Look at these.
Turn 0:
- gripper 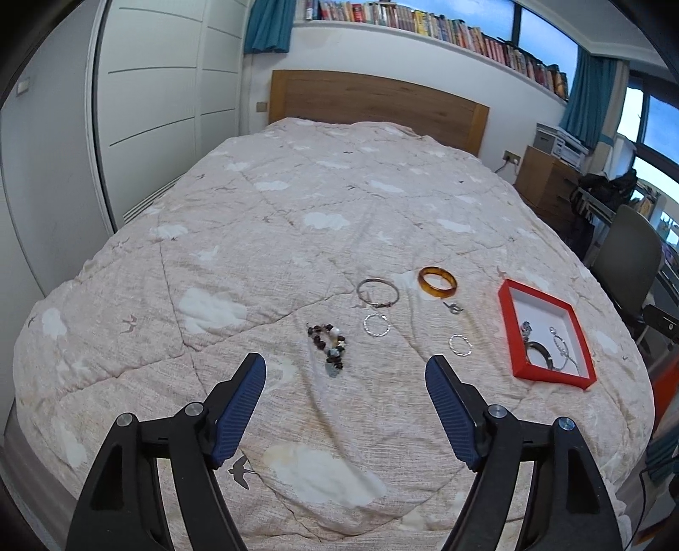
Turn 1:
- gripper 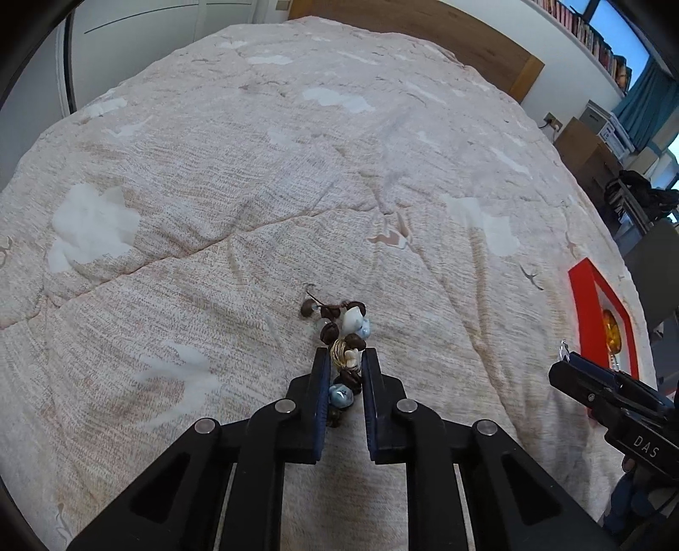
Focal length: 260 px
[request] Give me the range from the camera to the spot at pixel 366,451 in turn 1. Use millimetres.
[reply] 119 millimetres
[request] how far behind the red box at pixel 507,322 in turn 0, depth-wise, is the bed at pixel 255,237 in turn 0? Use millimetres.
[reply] 91 millimetres
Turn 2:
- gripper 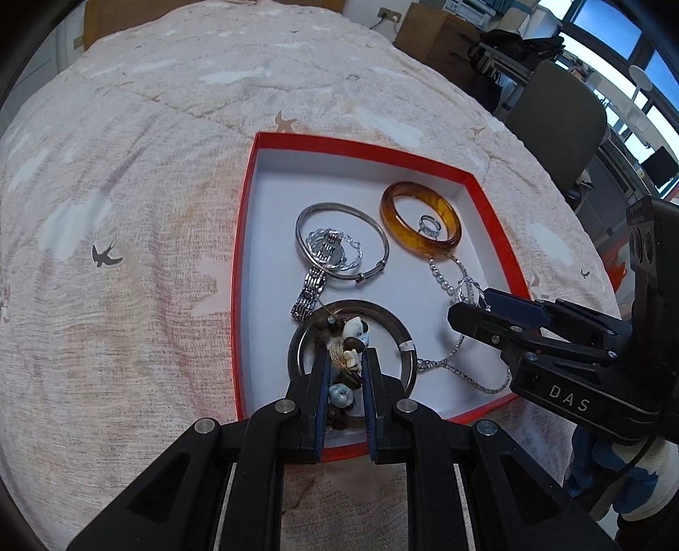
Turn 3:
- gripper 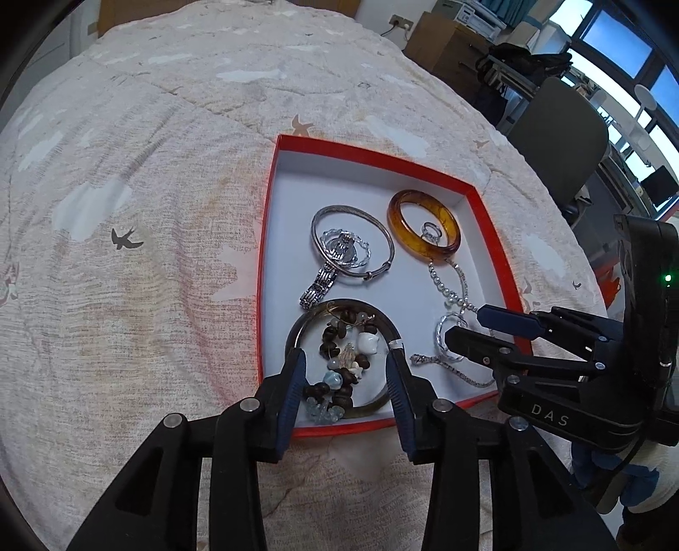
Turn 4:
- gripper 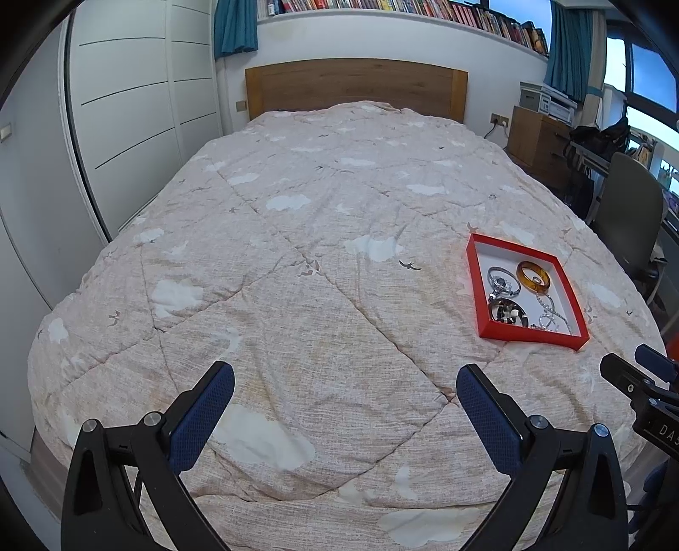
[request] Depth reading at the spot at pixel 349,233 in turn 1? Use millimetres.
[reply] 169 millimetres
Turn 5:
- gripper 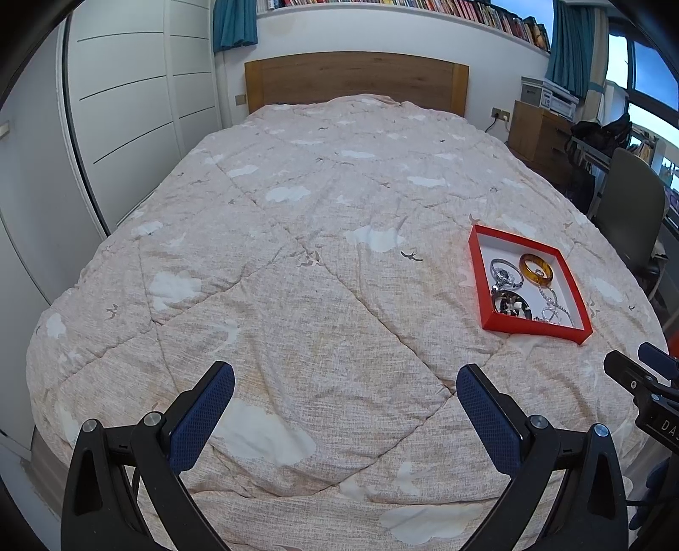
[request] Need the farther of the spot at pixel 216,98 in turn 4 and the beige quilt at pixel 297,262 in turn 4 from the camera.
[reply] the spot at pixel 216,98 in turn 4
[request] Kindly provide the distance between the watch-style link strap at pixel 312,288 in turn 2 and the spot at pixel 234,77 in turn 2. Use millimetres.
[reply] 377 millimetres
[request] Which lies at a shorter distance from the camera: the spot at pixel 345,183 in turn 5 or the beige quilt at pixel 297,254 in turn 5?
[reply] the beige quilt at pixel 297,254 in turn 5
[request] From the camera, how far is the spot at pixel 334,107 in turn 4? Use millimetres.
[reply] 1277 millimetres
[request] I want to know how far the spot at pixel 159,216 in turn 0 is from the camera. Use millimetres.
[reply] 528 millimetres
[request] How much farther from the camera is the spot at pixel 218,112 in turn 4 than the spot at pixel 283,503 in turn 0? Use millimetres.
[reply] 1308 millimetres
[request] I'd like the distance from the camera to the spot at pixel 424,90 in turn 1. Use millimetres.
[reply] 497 millimetres
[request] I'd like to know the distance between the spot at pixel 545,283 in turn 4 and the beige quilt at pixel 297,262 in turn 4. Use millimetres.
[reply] 464 millimetres
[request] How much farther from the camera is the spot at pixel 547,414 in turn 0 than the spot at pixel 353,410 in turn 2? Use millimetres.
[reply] 141 millimetres
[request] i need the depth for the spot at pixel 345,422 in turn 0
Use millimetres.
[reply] 268 millimetres
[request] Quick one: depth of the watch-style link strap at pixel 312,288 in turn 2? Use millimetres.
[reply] 156 millimetres
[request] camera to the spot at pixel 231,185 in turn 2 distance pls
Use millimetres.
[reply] 174 millimetres
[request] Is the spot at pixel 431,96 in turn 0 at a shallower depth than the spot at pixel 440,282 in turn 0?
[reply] no
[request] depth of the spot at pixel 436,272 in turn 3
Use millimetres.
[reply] 217 millimetres
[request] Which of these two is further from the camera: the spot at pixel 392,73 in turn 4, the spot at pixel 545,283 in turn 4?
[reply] the spot at pixel 392,73 in turn 4
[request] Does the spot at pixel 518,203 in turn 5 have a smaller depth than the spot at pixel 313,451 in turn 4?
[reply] no
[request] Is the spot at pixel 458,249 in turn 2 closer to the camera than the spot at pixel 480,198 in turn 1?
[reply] yes
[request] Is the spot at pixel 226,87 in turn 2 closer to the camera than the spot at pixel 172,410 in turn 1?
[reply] no
